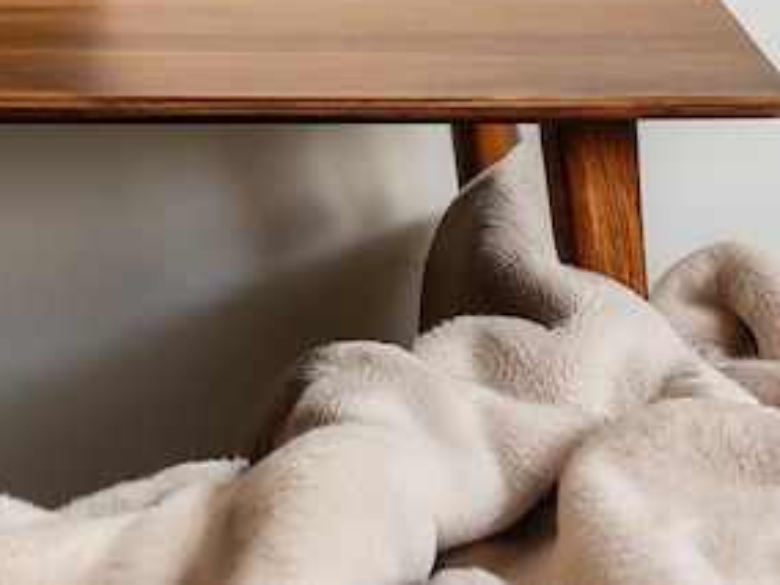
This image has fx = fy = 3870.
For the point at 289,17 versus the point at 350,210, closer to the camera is the point at 289,17.
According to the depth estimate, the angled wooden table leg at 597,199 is 149 cm from the camera.
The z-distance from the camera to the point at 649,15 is 154 cm.
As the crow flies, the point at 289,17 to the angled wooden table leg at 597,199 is 14 cm.
